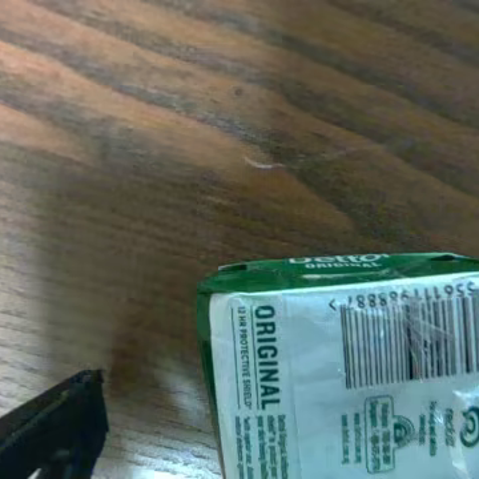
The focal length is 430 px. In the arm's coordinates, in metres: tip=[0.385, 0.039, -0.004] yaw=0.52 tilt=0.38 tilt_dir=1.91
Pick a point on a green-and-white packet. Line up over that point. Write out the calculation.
Green-and-white packet: pixel (355, 361)
Where the gripper would land: (281, 393)
Gap right in the image ≈ 0.010 m
Gap up in the image ≈ 0.016 m
Image right, in the arm's axes = (cos(yaw), sin(yaw)) = (cos(0.52), sin(0.52)) = (0.868, 0.497)
Image up, in the arm's axes = (-sin(yaw), cos(yaw)) = (-0.497, 0.868)
Move = gap right * image right + gap up * image up = 0.010 * (0.868, 0.497) + 0.016 * (-0.497, 0.868) = (0.001, 0.019) m
Target = tip + move = (0.385, 0.039) + (0.001, 0.019) = (0.386, 0.058) m
Distance to move = sqrt(0.001^2 + 0.019^2) = 0.019 m
Lined up to begin with (within 0.02 m)? 0.019 < 0.02, so yes
